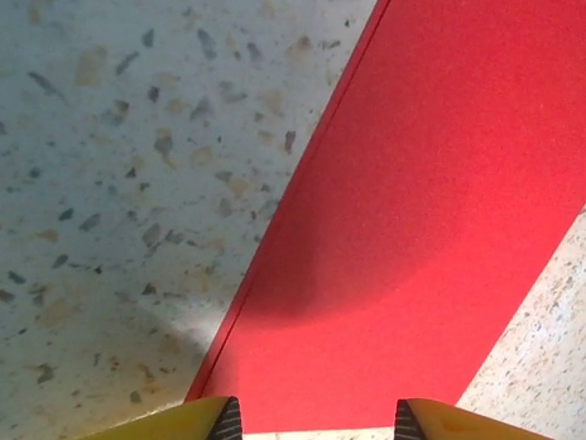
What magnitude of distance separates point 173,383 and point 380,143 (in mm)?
58

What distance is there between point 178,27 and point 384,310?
0.247ft

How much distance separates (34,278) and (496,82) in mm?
89

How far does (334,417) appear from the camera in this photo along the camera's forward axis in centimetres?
12.2

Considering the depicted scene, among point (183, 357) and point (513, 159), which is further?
point (513, 159)

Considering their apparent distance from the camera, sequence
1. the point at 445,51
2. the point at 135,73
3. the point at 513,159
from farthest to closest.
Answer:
the point at 513,159
the point at 445,51
the point at 135,73

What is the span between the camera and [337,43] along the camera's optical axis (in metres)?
0.076

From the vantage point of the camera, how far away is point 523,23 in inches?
3.70

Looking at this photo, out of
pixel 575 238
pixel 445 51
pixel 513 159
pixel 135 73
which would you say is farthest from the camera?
pixel 575 238

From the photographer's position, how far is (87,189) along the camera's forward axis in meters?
0.068

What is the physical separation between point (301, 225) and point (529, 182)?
6.5 cm

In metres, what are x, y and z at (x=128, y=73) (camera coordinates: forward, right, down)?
(0.064, -0.021, -0.019)

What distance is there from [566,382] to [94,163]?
0.678 ft

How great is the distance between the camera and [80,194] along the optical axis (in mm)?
67

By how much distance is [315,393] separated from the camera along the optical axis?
0.113 m

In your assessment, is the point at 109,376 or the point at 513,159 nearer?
the point at 109,376

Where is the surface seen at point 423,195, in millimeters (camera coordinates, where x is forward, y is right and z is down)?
(101, 27, -5)

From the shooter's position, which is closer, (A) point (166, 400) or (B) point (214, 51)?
(B) point (214, 51)

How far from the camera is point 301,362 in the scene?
10.6cm

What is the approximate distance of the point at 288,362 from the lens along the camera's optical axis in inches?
4.08

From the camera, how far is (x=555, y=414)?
210 mm

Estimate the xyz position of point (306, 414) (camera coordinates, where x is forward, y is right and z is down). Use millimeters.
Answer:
(115, 3, 46)

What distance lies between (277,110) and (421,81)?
2.9 cm
